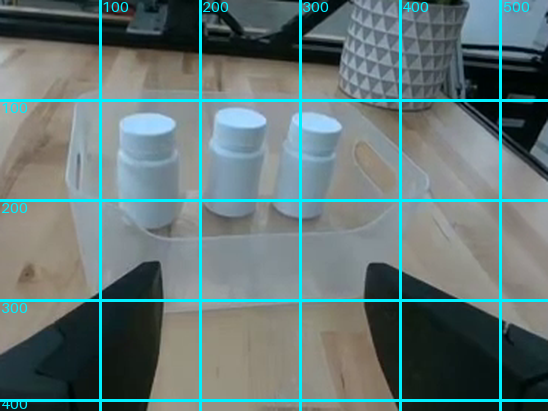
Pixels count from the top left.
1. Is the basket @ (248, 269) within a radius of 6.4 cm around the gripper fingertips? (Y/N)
N
